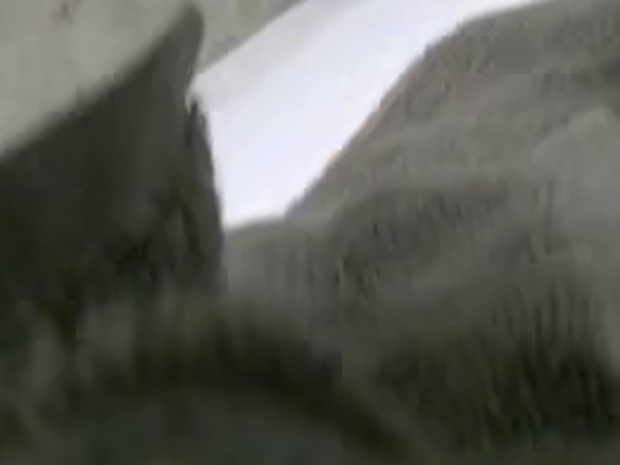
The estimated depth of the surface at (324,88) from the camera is 51.6 cm.
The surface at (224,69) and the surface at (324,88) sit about 27.6 cm from each other.
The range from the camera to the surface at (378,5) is 65.7 cm.
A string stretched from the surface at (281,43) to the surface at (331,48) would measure 14.7 cm.
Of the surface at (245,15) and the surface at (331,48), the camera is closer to the surface at (331,48).
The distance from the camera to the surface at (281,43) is 74.9 cm.
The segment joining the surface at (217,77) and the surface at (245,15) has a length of 13.9 cm.
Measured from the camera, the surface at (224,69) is 77.5 cm away.
